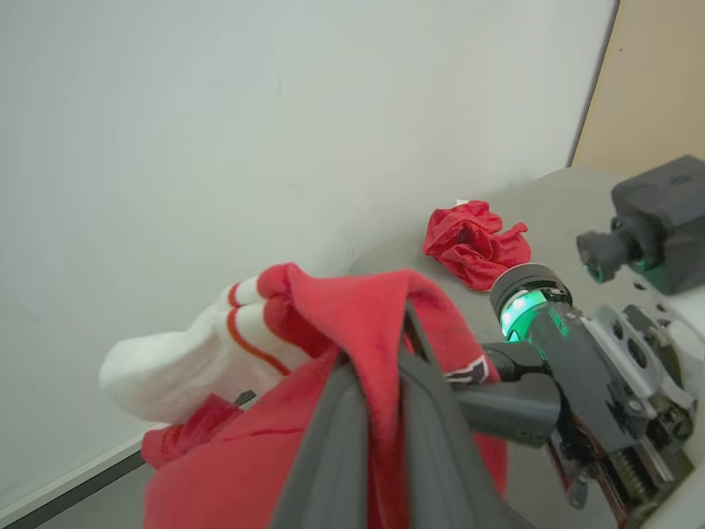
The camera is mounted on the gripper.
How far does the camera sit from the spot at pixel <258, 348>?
123 millimetres
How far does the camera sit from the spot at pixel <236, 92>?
549 millimetres
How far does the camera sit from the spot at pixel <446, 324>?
118 millimetres
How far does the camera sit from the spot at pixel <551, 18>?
1071 millimetres
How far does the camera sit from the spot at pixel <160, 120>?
495 millimetres
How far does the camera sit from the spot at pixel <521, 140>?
1227 millimetres
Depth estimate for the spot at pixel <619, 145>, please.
1361 millimetres
